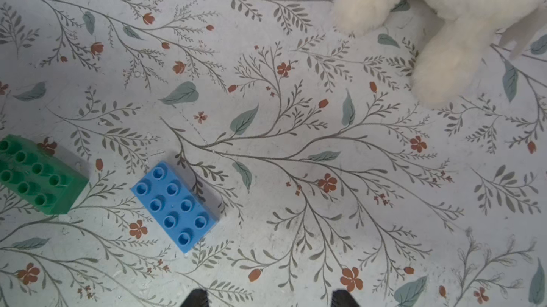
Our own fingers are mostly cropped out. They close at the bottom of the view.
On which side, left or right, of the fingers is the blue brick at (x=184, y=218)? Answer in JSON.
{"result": "left"}

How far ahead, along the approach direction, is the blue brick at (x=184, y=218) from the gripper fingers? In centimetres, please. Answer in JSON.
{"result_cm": 9.4}

